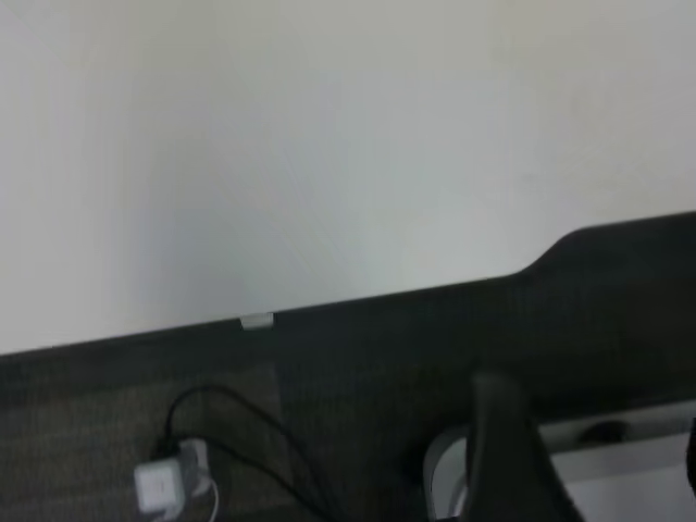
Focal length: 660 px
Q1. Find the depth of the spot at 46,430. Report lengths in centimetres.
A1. 110.4 cm

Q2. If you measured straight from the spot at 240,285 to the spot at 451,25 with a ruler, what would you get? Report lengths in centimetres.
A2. 24.0 cm

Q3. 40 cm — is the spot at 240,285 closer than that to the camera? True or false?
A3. false

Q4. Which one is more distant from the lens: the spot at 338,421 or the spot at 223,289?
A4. the spot at 338,421

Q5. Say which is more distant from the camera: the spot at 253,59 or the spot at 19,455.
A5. the spot at 19,455

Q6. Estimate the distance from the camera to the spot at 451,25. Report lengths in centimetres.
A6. 48.2 cm

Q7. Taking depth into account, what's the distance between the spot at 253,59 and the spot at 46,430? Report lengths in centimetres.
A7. 86.7 cm

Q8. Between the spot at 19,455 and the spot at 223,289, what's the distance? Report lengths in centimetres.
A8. 83.1 cm

